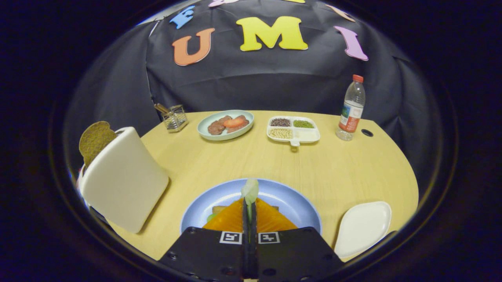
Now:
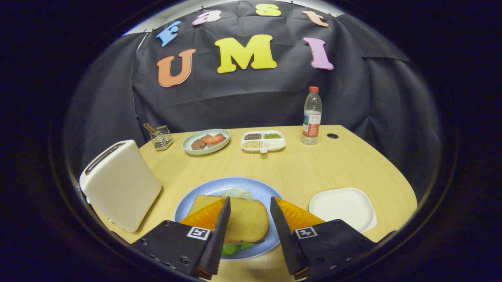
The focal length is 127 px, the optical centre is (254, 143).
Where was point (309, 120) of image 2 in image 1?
[349, 113]
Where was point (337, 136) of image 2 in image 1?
[371, 134]
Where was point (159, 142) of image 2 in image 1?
[171, 123]
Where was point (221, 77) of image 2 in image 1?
[245, 55]
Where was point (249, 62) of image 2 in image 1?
[277, 41]
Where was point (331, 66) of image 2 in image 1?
[366, 58]
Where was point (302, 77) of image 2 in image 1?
[335, 63]
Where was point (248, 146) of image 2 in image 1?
[276, 135]
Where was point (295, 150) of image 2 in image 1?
[329, 146]
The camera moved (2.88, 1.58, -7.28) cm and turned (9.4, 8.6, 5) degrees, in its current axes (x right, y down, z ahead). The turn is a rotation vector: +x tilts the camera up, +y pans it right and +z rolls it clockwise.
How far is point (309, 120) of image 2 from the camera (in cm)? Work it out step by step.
Same point in image 1: (349, 113)
Lens distortion: too large to triangulate
Depth ≈ 40.4 cm
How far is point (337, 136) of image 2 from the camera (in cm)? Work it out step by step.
Same point in image 1: (371, 134)
Lens distortion: too large to triangulate
Depth ≈ 49.1 cm
